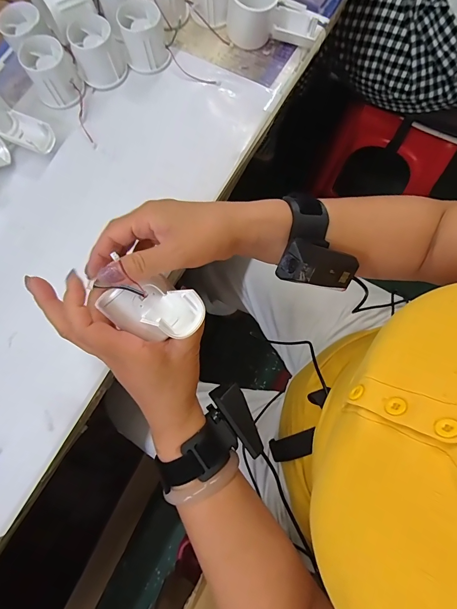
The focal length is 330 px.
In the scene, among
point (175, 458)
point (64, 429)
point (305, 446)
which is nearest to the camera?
point (175, 458)

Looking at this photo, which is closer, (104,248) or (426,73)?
(104,248)

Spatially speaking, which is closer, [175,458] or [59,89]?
[175,458]

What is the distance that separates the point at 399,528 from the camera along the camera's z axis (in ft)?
0.580

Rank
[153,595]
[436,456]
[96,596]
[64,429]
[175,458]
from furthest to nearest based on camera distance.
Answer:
[153,595]
[96,596]
[64,429]
[175,458]
[436,456]

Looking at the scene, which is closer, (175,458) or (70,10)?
(175,458)

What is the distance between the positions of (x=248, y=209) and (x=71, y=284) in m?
0.148

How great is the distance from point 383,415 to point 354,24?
71.9 centimetres

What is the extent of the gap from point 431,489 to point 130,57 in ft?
1.734

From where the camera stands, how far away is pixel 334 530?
0.206 metres

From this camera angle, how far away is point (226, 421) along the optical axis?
301 mm

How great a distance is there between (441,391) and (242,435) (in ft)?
0.558

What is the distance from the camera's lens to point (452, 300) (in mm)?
224

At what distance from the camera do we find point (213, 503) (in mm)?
263

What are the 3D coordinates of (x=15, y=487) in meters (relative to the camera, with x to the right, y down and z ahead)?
(-0.198, 0.170, 0.305)

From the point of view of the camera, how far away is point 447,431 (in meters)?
0.183

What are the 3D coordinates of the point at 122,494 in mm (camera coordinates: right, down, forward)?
(-295, 529, 916)

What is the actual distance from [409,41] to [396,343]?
62.6cm

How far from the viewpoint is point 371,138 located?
2.645 ft

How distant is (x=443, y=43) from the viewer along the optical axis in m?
0.559

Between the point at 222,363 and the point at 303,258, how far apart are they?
32.16 inches

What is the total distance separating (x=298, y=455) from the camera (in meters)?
0.371

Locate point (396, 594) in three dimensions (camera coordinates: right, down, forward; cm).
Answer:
(8.5, 14.7, 16.6)
